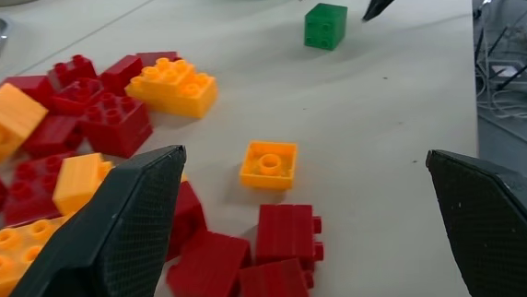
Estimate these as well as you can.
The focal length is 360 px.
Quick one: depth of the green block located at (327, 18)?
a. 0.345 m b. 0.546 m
a. 0.345 m
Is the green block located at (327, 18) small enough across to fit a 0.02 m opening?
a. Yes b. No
b. No
